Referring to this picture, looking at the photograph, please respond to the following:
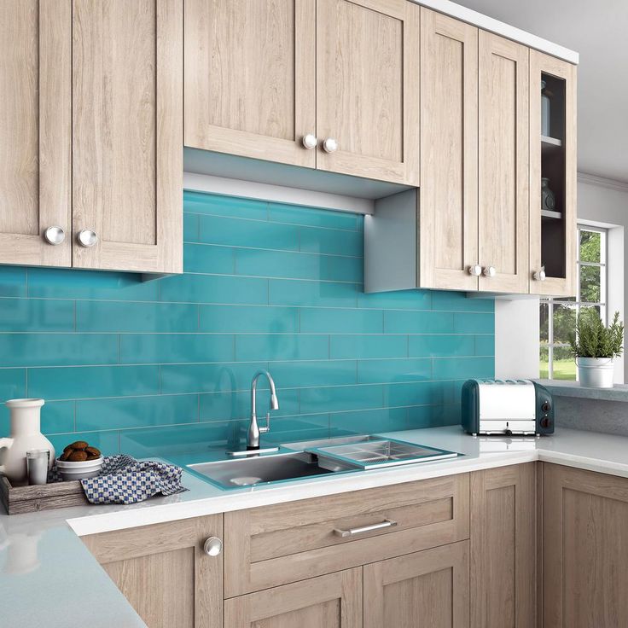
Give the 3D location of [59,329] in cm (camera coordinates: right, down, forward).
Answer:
(-79, 5, 195)

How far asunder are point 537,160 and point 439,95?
0.58 m

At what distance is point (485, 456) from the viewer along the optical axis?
2137mm

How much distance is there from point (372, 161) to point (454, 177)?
395 mm

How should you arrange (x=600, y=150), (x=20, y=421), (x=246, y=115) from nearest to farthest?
1. (x=20, y=421)
2. (x=246, y=115)
3. (x=600, y=150)

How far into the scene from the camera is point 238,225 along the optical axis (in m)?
2.28

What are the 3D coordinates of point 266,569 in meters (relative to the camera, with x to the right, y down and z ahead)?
(-0.13, 0.69, 1.69)

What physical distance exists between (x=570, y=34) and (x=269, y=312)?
1838 mm

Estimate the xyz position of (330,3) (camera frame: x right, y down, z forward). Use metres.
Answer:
(0.05, -1.02, 2.06)

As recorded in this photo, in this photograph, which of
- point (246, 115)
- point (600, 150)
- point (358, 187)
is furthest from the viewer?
point (600, 150)

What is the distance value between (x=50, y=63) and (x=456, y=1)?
1.68 m

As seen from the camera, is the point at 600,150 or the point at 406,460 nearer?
the point at 406,460

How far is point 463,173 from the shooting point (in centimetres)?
238

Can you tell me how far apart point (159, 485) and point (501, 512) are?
48.5 inches

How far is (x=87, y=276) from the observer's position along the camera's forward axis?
1983 millimetres

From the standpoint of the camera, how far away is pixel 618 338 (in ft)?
8.76

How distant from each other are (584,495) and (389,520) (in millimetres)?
721

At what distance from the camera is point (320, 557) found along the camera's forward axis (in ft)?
5.85

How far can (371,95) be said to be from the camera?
2148 millimetres

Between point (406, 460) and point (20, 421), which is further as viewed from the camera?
point (406, 460)

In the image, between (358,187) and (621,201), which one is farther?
(621,201)

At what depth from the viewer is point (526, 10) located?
2.56 metres

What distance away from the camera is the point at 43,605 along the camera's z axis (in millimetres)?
991
